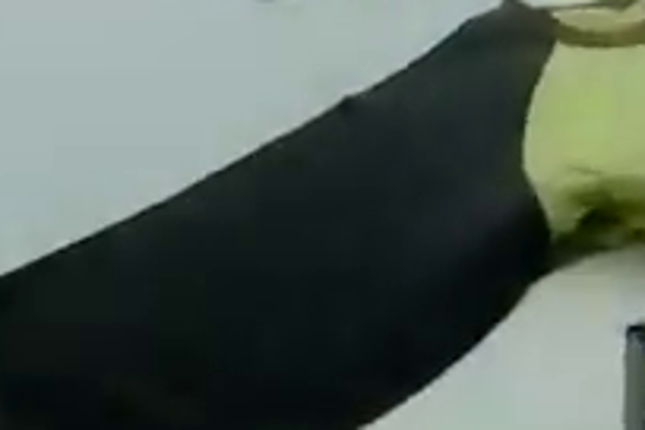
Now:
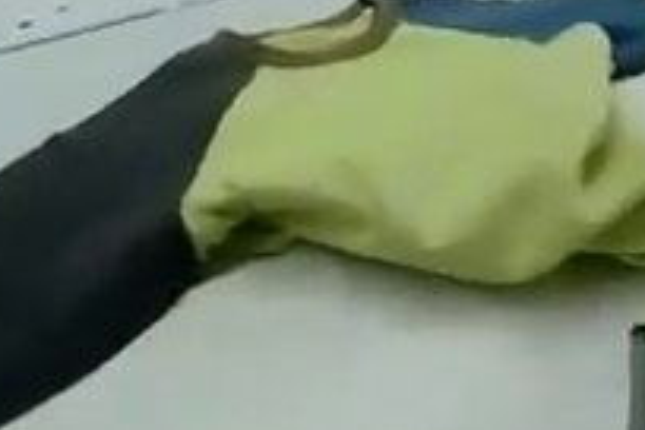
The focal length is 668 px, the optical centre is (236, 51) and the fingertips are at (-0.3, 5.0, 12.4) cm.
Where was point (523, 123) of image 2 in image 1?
out of view
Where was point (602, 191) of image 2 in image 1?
out of view
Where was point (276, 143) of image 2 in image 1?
[596, 128]
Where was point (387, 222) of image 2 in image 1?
out of view
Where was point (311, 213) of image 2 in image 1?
out of view
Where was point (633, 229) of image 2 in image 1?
out of view
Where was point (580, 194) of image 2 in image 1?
out of view
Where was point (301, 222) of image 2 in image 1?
out of view
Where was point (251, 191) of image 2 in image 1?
[605, 177]
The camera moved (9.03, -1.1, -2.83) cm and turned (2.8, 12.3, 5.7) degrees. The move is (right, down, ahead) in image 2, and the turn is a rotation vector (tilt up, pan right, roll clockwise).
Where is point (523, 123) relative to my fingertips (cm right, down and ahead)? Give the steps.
In image 1: out of view, so can't triangulate
Estimated depth ≈ 27.3 cm
Right of the camera ≈ 12.6 cm
Down from the camera ≈ 3.2 cm
From the fingertips = (right, down, depth) − fingertips = (12.6, 3.2, 27.3) − (-0.3, 5.0, 12.4) = (12.9, -1.8, 14.9) cm
Would closing now pinch that exact spot? no
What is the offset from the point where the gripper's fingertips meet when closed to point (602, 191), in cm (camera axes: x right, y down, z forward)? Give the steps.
In image 1: out of view, so can't triangulate
Estimated depth ≈ 23.2 cm
Right of the camera ≈ 14.5 cm
Down from the camera ≈ 5.5 cm
From the fingertips = (right, down, depth) − fingertips = (14.5, 5.5, 23.2) − (-0.3, 5.0, 12.4) = (14.8, 0.5, 10.8) cm
Would closing now pinch that exact spot? no
